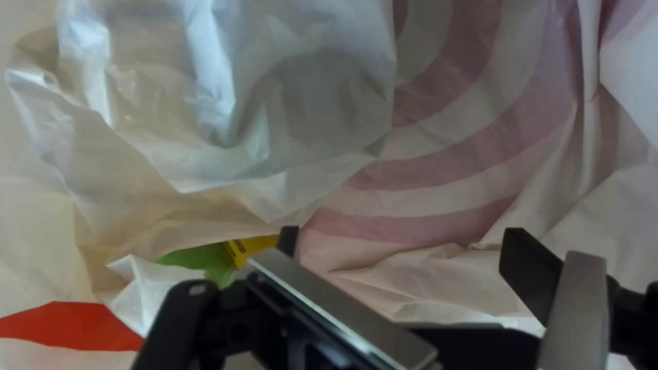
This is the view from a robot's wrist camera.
lens-to-point (567, 171) distance = 0.206 m
range to point (477, 259) = 0.234 m
point (410, 128) z distance from camera = 0.219 m
depth at point (496, 168) = 0.216 m
dist point (567, 171) to point (496, 168) = 0.036 m
